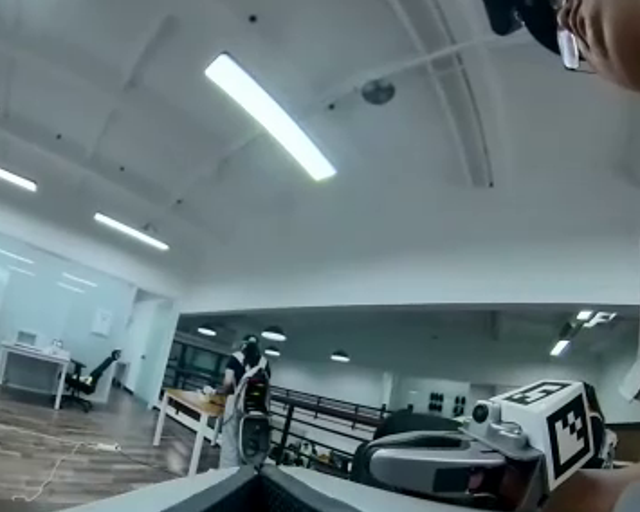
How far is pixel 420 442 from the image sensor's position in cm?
21.0

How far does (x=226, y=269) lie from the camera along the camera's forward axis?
4.396 metres

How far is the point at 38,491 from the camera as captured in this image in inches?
27.28

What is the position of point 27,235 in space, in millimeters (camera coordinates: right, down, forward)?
(-4492, -689, 2908)

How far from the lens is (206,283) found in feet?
15.055

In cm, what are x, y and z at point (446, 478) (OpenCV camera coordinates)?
(10.1, 14.8, 15.2)

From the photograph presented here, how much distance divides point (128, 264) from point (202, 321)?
1.788 m

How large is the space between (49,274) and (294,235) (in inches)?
155.87

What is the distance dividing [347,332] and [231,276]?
90.67 inches

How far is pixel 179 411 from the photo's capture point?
3.971 meters

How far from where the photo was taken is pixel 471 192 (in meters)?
2.764

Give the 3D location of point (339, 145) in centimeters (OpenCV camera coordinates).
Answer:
(23.3, -118.4, 302.1)

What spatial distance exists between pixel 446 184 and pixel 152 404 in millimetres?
5626

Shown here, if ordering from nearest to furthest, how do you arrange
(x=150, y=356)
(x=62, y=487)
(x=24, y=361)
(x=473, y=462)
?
(x=473, y=462) → (x=62, y=487) → (x=24, y=361) → (x=150, y=356)

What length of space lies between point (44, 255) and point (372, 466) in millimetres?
5234

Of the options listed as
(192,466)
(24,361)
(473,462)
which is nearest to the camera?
(473,462)

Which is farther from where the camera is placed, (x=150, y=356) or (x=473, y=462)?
(x=150, y=356)

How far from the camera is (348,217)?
346.1 centimetres

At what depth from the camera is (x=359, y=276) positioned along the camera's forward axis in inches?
119.85

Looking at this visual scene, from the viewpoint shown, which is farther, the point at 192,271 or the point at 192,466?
the point at 192,271

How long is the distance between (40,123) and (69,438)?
4159 millimetres

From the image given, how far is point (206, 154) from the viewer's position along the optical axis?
3.283 meters

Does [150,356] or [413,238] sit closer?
[413,238]
